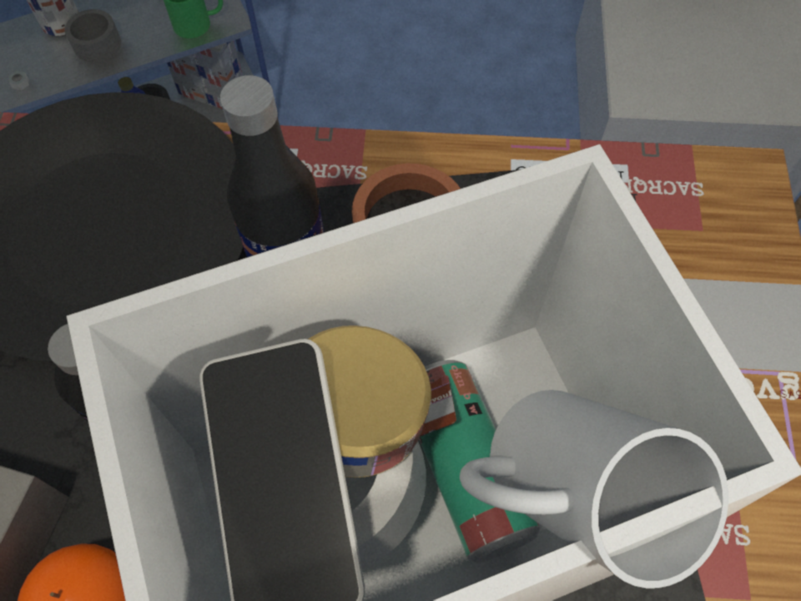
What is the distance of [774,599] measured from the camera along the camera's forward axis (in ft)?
1.774

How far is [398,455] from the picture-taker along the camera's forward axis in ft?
1.438

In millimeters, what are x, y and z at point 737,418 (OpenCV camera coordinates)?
(163, 57, 380)

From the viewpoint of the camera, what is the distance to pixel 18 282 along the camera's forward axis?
650 millimetres

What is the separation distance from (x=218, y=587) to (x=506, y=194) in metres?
0.305

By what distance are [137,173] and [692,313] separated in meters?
0.503

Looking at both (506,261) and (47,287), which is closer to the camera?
(506,261)

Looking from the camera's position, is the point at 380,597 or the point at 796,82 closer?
the point at 380,597

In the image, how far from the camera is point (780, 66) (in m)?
1.626

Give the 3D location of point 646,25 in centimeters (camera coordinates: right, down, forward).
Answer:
(52.5, -58.7, 168.0)

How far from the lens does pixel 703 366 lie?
39.4 centimetres

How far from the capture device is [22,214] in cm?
68.2

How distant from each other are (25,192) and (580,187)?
0.494 m

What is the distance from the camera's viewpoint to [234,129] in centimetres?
45.5

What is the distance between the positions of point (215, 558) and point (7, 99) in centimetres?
134.6

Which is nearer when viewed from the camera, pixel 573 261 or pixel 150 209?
pixel 573 261

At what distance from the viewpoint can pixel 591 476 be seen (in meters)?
0.336
